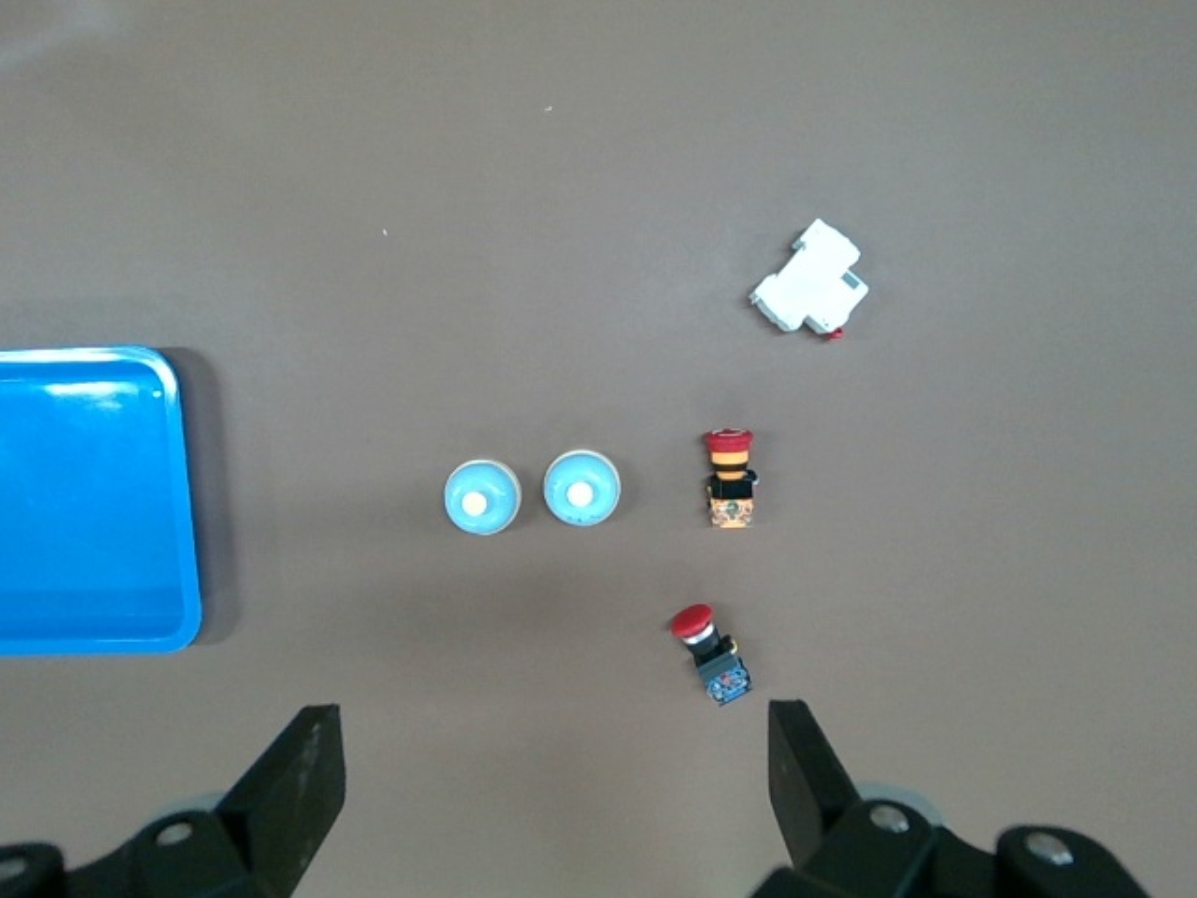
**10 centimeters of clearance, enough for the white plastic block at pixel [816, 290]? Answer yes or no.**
Yes

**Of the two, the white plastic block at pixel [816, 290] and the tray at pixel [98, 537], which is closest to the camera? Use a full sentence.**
Checking the white plastic block at pixel [816, 290] against the tray at pixel [98, 537], the one with less depth is the white plastic block.

